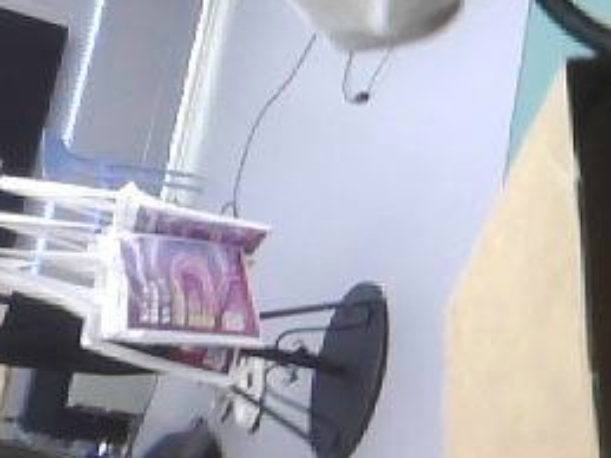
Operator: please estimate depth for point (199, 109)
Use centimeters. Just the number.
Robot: 483.8
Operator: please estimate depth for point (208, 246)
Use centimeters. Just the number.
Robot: 323.1
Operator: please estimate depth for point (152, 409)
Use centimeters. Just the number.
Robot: 537.0
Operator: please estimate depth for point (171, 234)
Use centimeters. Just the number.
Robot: 316.8
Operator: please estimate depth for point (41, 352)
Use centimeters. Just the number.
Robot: 353.2
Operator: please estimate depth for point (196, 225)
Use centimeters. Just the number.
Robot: 324.2
